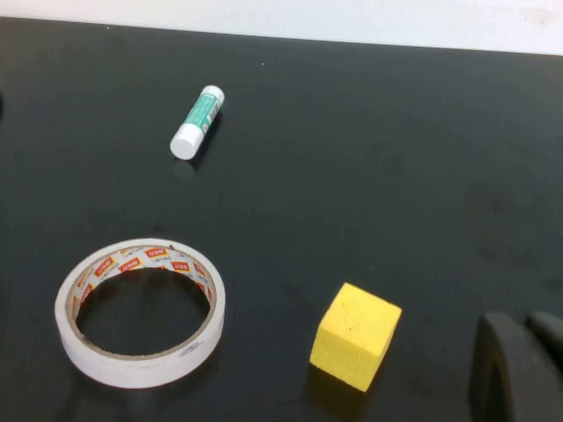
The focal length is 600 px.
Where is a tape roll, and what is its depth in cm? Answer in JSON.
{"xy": [163, 367], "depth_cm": 32.2}
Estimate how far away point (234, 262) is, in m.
0.399
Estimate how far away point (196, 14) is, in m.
0.645
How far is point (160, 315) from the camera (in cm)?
36.1
